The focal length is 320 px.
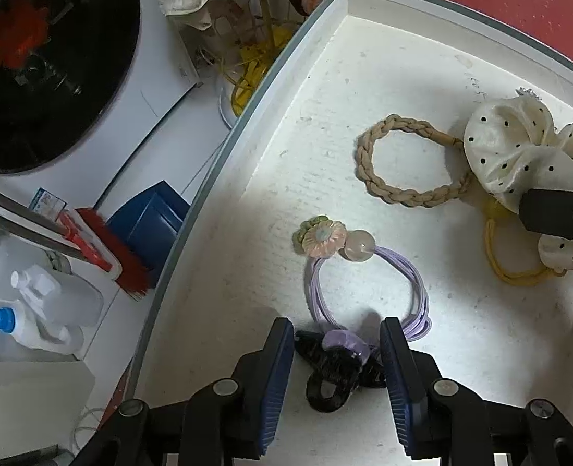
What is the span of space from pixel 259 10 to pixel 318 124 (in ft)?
2.72

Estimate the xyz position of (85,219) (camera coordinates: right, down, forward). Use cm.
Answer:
(-47.0, -3.5, 64.5)

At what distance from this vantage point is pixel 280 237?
0.487 ft

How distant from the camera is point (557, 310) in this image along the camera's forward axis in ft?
0.39

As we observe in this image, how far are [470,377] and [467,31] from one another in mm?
209

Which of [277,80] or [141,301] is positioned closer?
[277,80]

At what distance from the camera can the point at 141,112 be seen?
30.19 inches

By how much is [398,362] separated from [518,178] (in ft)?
0.32

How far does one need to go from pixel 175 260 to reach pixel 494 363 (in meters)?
0.15

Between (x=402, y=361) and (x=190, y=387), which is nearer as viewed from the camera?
(x=402, y=361)

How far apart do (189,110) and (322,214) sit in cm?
88.4

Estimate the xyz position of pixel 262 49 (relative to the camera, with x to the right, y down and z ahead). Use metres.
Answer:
(-0.087, -0.526, 0.826)

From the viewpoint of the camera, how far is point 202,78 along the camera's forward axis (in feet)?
3.01

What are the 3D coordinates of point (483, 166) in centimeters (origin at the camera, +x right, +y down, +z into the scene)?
(8.8, -3.1, 12.4)

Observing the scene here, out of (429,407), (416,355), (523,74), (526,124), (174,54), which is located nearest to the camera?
(429,407)

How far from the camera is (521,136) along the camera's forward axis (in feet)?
0.39

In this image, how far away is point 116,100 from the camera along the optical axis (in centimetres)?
67.0

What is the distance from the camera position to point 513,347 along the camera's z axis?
0.12m

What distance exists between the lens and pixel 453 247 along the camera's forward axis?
13.5 centimetres

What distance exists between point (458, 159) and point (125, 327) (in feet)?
2.76

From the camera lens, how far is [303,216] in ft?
0.49

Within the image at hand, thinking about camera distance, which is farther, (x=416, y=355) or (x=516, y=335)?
(x=516, y=335)

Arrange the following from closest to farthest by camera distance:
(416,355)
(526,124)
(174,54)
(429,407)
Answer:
(429,407) < (416,355) < (526,124) < (174,54)
